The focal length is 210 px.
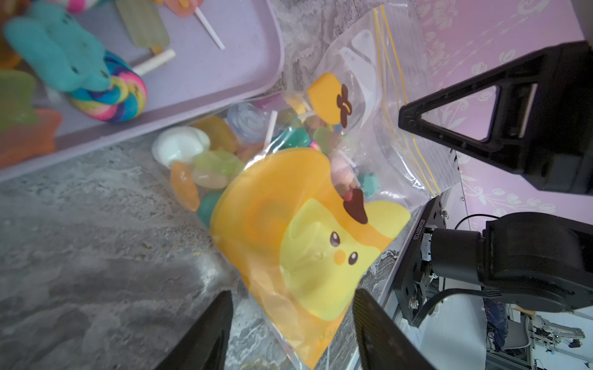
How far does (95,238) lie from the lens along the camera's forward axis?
0.271 ft

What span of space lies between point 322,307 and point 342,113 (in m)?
0.10

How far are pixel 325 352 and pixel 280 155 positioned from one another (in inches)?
6.19

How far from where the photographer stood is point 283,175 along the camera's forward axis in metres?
0.10

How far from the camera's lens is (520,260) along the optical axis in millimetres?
210

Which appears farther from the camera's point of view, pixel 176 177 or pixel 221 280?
pixel 221 280

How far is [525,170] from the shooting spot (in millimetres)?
124

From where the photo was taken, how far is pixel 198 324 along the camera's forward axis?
0.238 feet

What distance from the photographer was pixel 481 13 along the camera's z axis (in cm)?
38.0

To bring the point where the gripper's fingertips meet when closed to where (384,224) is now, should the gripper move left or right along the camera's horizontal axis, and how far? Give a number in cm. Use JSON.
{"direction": "right", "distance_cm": 5.8}

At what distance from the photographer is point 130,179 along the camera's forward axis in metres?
0.09

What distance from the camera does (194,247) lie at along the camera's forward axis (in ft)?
0.35

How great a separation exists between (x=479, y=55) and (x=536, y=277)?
39.9 cm

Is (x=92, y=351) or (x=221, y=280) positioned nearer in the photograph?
(x=92, y=351)

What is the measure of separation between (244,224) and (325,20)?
0.19 metres

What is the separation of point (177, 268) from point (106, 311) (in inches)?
1.09

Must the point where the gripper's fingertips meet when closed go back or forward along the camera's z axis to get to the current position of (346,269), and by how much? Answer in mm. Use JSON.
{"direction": "forward", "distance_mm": 20}

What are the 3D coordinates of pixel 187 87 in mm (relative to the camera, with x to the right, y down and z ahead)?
(-54, -45, 106)

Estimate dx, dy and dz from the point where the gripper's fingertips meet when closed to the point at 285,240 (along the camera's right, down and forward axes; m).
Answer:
(-0.004, -0.025, 0.001)

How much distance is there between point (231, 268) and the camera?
11.9 centimetres

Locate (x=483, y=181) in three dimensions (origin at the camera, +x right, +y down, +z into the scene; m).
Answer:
(0.458, -0.001, 0.501)

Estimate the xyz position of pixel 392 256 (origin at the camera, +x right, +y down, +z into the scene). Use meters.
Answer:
(0.119, 0.085, 0.252)

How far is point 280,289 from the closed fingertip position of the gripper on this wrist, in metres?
0.009

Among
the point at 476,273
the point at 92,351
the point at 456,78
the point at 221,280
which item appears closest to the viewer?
the point at 92,351

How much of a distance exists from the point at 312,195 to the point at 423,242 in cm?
25.9

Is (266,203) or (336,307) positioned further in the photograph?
(336,307)

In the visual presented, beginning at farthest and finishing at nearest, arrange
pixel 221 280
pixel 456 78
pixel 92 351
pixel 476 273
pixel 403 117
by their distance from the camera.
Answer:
pixel 456 78, pixel 476 273, pixel 403 117, pixel 221 280, pixel 92 351
